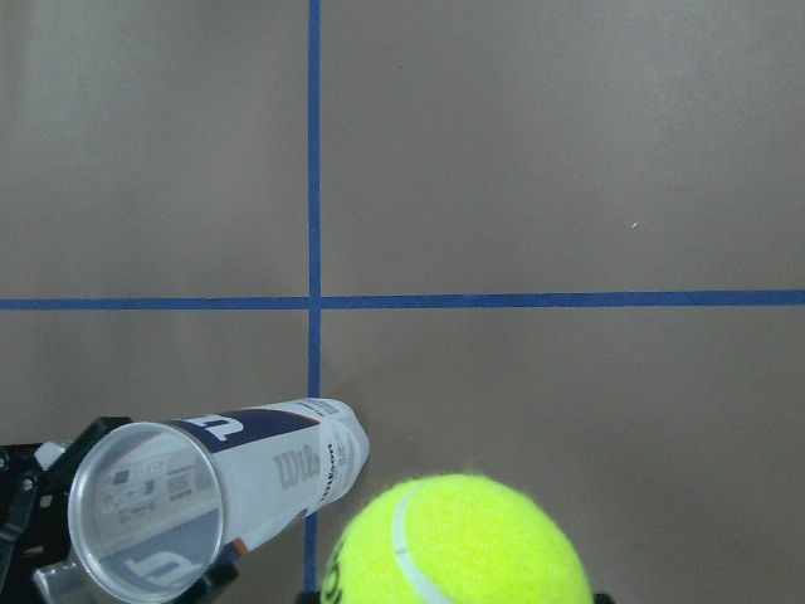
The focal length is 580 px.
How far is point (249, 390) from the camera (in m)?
0.47
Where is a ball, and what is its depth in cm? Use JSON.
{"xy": [454, 537], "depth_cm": 12.9}
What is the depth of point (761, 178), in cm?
39.0
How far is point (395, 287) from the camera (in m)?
0.45
